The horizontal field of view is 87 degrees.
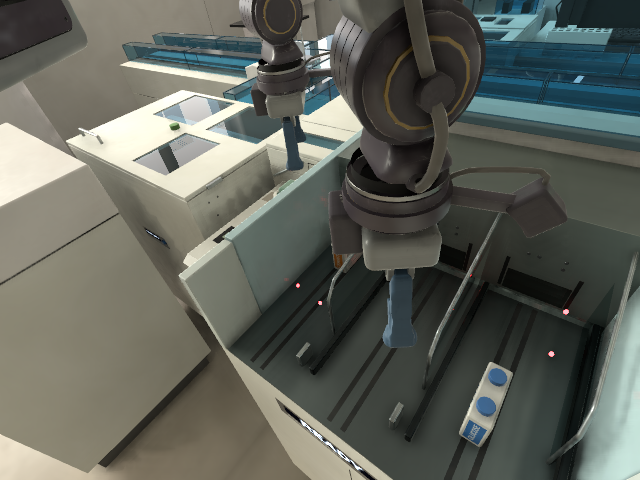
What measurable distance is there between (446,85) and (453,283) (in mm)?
570

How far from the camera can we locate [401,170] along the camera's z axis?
176mm

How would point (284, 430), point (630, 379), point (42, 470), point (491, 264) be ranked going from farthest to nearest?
point (42, 470) → point (284, 430) → point (491, 264) → point (630, 379)

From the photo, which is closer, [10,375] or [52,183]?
[52,183]

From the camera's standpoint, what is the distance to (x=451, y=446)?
1.490ft

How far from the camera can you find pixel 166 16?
307.7 centimetres

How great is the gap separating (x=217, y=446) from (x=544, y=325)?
1218mm

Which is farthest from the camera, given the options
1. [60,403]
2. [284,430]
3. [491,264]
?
[60,403]

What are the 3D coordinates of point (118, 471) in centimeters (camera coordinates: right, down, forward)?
(-74.5, 85.6, 125.2)

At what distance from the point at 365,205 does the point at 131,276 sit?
1.054 m

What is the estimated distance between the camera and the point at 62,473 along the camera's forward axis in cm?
127.0

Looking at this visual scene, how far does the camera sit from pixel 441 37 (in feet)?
0.441

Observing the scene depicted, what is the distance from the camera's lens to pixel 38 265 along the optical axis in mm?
839

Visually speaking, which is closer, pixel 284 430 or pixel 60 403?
pixel 284 430

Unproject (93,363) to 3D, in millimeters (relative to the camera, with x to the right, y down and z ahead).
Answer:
(-702, 383, 1049)

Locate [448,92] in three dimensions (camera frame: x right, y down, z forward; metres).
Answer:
(0.053, -0.060, 0.139)

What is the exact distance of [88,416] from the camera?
3.608 ft

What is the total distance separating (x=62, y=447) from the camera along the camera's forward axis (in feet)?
3.491

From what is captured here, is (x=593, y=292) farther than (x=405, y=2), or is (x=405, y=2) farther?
(x=593, y=292)

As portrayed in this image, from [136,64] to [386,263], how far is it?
2.717 meters

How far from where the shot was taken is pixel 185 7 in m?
3.179

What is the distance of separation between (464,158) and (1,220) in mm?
981

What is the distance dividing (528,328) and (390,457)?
1.019 feet
